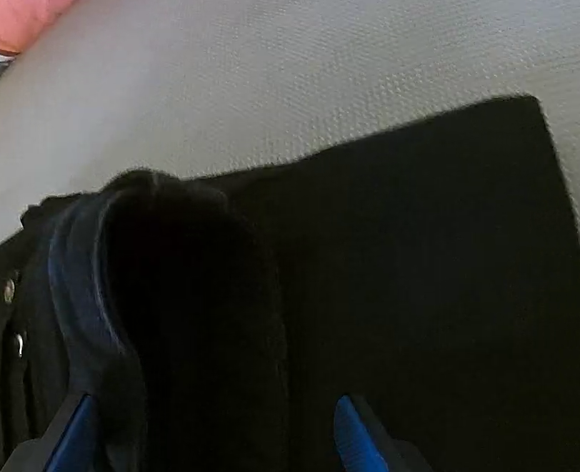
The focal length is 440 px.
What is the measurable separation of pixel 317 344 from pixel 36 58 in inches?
19.86

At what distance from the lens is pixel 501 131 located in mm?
131

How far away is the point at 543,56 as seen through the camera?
0.133 meters

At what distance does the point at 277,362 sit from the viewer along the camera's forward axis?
138 mm

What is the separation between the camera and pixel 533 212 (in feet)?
0.384

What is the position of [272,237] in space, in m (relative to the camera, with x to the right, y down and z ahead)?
(-0.006, 0.000, 0.160)

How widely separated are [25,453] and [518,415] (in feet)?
0.398

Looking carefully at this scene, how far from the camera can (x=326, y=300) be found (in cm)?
14.1

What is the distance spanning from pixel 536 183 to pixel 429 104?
1.99 inches

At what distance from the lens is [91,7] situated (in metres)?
0.395

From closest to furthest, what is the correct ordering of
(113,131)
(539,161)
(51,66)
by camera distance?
(539,161), (113,131), (51,66)

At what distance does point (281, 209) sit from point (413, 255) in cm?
5.4

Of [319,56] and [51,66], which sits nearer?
[319,56]

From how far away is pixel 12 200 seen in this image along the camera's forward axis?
322 millimetres

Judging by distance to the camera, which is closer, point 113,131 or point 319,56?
point 319,56

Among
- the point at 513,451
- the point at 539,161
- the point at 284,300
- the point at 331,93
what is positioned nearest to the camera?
the point at 513,451

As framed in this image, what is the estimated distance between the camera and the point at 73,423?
8.8 cm

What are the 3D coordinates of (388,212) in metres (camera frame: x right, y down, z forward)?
(0.032, -0.008, 0.142)

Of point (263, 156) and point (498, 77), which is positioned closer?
point (498, 77)

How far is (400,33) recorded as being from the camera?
0.558 feet

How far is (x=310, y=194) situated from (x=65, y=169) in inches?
8.19

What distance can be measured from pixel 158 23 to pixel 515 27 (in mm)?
243

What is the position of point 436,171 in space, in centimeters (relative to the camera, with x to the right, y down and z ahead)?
(4.8, -2.2, 13.8)
